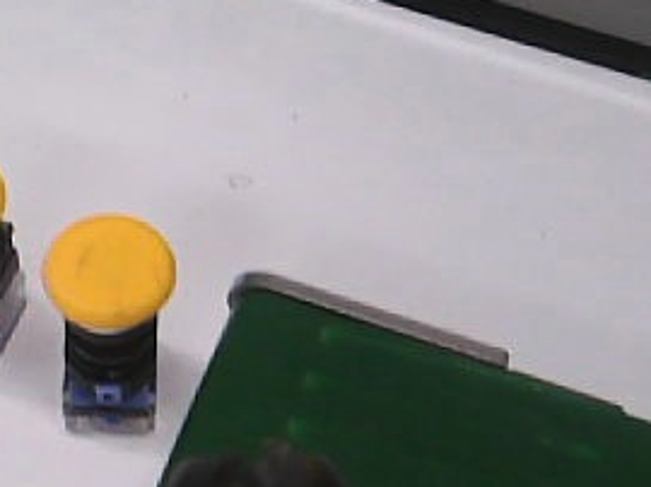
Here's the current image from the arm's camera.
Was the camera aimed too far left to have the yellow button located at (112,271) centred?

no

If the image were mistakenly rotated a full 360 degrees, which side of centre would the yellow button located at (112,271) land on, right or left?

left

